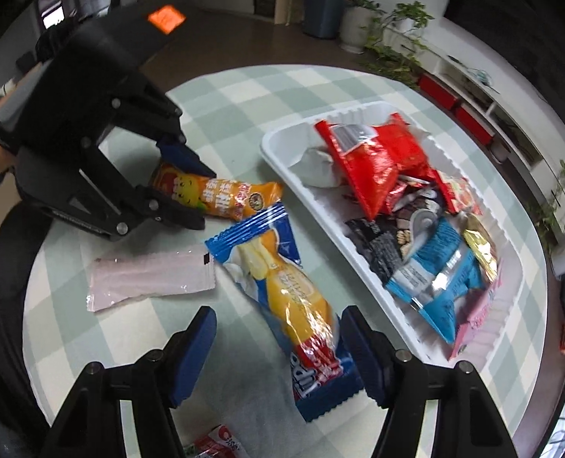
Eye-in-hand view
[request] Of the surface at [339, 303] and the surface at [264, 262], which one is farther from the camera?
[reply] the surface at [339, 303]
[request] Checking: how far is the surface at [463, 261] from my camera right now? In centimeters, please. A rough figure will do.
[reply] 14 centimeters
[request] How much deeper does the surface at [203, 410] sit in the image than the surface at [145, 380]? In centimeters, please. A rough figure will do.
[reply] 6 centimeters
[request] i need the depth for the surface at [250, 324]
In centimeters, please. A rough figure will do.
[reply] 14 centimeters
